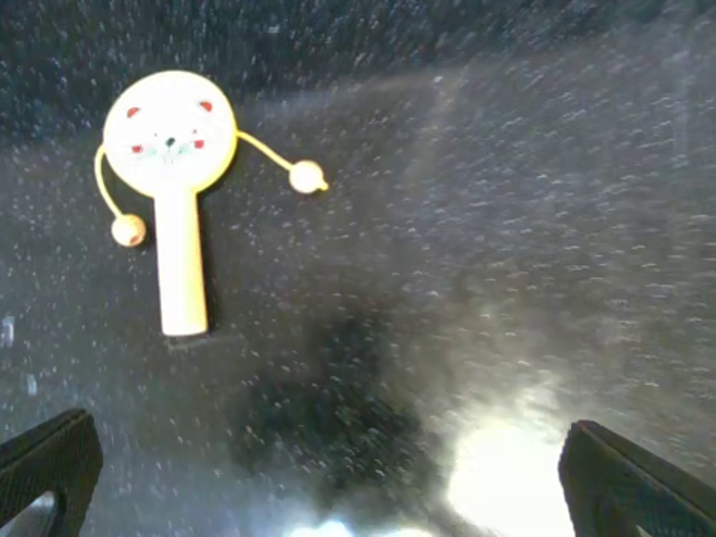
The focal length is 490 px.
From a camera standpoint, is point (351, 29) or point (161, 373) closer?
point (161, 373)

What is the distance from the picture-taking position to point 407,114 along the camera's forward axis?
20.4 centimetres

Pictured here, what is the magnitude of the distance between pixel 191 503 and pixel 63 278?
0.340 ft

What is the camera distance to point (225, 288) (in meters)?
0.192

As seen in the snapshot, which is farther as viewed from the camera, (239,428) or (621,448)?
(239,428)

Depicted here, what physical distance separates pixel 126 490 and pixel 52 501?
4.49 inches

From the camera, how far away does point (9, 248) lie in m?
0.194

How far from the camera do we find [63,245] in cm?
19.4

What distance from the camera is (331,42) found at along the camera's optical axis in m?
0.207

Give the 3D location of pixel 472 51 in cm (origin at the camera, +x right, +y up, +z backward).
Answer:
(4.8, 9.1, -20.7)

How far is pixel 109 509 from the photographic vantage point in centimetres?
17.9

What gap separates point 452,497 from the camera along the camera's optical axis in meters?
0.182

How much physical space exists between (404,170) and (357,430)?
10.4 cm

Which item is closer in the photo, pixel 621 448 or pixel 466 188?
pixel 621 448

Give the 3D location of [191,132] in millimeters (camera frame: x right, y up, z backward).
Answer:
(-67, 55, -192)

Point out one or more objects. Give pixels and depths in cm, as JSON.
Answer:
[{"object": "black mat", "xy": [572, 211], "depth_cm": 19.9}]

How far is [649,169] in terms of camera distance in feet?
0.662

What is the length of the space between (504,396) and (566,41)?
149 millimetres
